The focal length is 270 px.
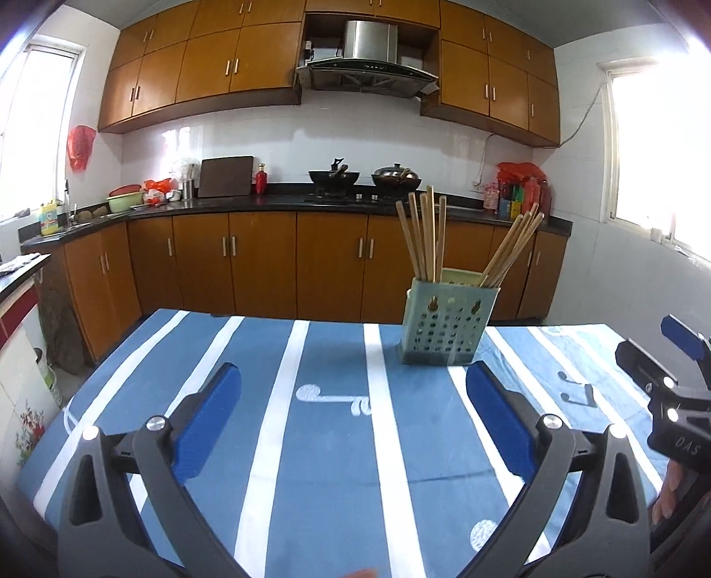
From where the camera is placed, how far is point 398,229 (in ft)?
4.900

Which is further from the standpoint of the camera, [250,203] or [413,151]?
[413,151]

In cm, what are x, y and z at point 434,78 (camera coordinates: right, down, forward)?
(49.4, -131.1, 126.2)

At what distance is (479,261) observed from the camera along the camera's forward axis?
1613mm

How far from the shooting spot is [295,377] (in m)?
0.381

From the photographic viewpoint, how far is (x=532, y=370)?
0.411 m

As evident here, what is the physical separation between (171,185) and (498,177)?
8.638ft

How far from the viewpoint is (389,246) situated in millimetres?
1528

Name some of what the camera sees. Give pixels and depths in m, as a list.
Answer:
- striped blue cloth (329, 444): 0.276 m

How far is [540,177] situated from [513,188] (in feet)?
0.906

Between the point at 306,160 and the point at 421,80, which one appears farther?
the point at 306,160

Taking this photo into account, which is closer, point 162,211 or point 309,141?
point 162,211

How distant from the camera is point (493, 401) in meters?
0.085

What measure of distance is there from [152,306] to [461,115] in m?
2.559

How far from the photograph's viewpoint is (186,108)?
4.369ft

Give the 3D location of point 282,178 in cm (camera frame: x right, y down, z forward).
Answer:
(-53.2, -82.1, 184.1)

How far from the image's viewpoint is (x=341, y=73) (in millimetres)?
1294

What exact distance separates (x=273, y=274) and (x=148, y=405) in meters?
1.288
